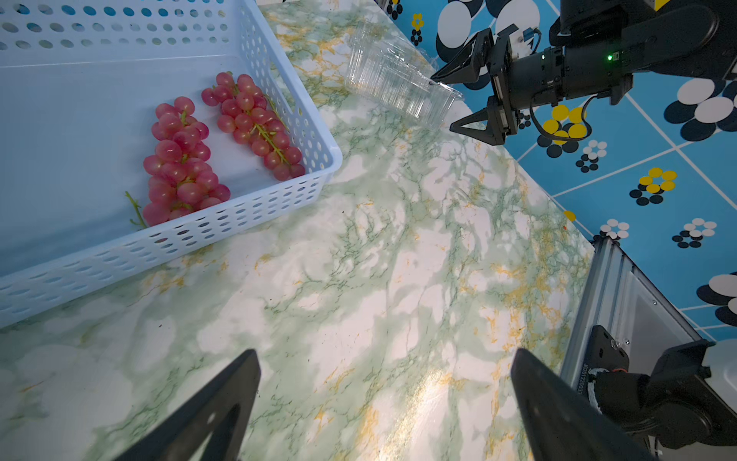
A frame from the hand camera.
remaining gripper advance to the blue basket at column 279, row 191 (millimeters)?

The blue basket at column 279, row 191: 153 mm.

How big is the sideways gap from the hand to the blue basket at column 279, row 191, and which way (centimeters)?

Something like 9.0 cm to the left.

